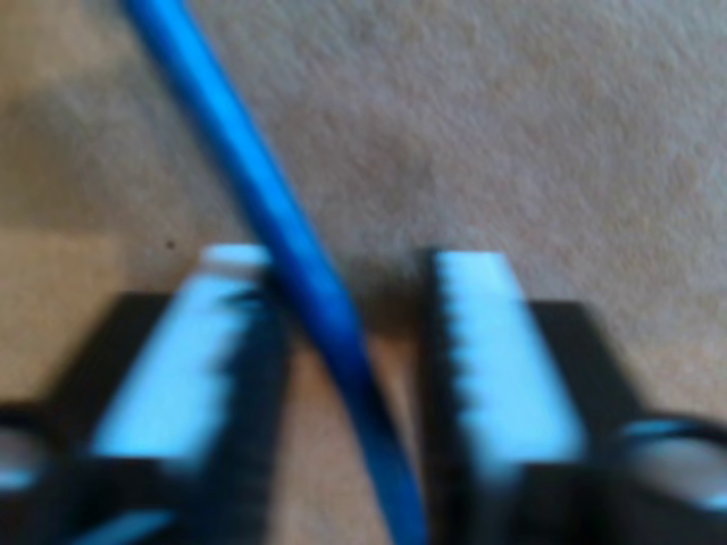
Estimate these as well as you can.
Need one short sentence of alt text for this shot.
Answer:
A thin blue rod runs diagonally between two blurry gripper fingers over a brown surface.
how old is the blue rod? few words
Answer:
Can't tell from a photo
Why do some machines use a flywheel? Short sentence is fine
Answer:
It stores rotational energy and smooths out changes in speed.
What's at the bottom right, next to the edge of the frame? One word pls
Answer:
Gripper
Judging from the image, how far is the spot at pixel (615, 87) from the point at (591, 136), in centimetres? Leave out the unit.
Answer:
0.6
